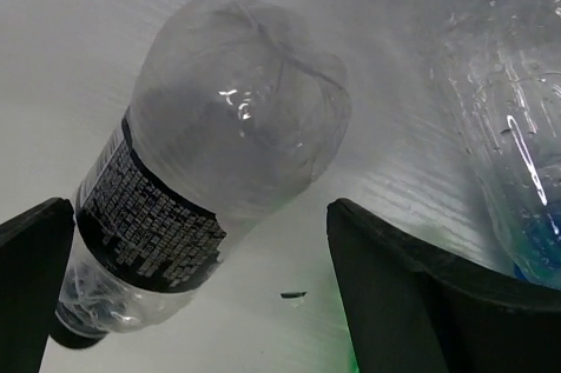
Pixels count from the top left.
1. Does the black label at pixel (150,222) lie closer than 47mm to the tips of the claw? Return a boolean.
True
